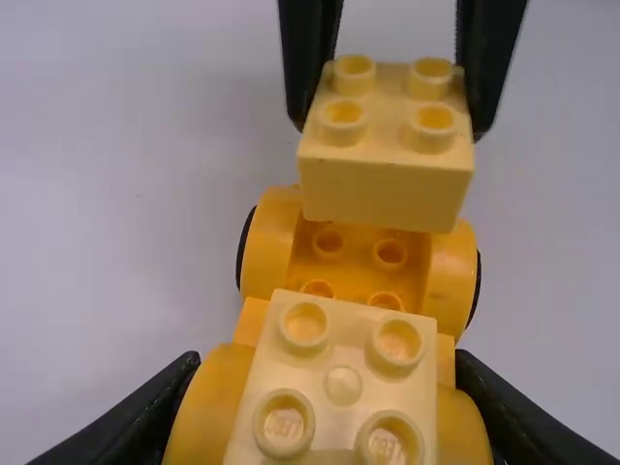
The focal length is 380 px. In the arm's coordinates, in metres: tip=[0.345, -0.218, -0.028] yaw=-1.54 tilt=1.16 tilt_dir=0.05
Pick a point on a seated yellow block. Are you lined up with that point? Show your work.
Seated yellow block: at (341, 381)
Going straight down, the gripper lands at: (320, 373)
Error right in the image ~ 0.005 m
Error up in the image ~ -0.012 m
Image right, in the arm's axes = (cos(yaw), sin(yaw)) = (cos(-1.54), sin(-1.54)) = (0.031, -1.000)
Image up, in the arm's axes = (-sin(yaw), cos(yaw)) = (1.000, 0.031)
Move = error right * image right + error up * image up = 0.005 * (0.031, -1.000) + (-0.012) * (1.000, 0.031) = (-0.012, -0.005) m
Target = tip + move = (0.345, -0.218) + (-0.012, -0.005) = (0.333, -0.223) m
Length of the move = sqrt((-0.012)**2 + (-0.005)**2) = 0.013 m
Lined up (within 0.02 m)? 0.013 < 0.02, so yes
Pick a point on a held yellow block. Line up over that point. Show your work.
Held yellow block: at (383, 190)
Going straight down, the gripper lands at: (320, 373)
Error right in the image ~ 0.014 m
Error up in the image ~ 0.020 m
Image right, in the arm's axes = (cos(yaw), sin(yaw)) = (cos(-1.54), sin(-1.54)) = (0.031, -1.000)
Image up, in the arm's axes = (-sin(yaw), cos(yaw)) = (1.000, 0.031)
Move = error right * image right + error up * image up = 0.014 * (0.031, -1.000) + 0.020 * (1.000, 0.031) = (0.020, -0.013) m
Target = tip + move = (0.345, -0.218) + (0.020, -0.013) = (0.365, -0.231) m
Length of the move = sqrt(0.020**2 + (-0.013)**2) = 0.024 m
Lined up to begin with (within 0.02 m)? 0.024 >= 0.02, so no
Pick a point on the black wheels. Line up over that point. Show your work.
Black wheels: at (477, 294)
Going straight down, the gripper lands at: (320, 373)
Error right in the image ~ 0.041 m
Error up in the image ~ 0.016 m
Image right, in the arm's axes = (cos(yaw), sin(yaw)) = (cos(-1.54), sin(-1.54)) = (0.031, -1.000)
Image up, in the arm's axes = (-sin(yaw), cos(yaw)) = (1.000, 0.031)
Move = error right * image right + error up * image up = 0.041 * (0.031, -1.000) + 0.016 * (1.000, 0.031) = (0.017, -0.041) m
Target = tip + move = (0.345, -0.218) + (0.017, -0.041) = (0.362, -0.259) m
Length of the move = sqrt(0.017**2 + (-0.041)**2) = 0.044 m
Lined up to begin with (within 0.02 m)? 0.044 >= 0.02, so no
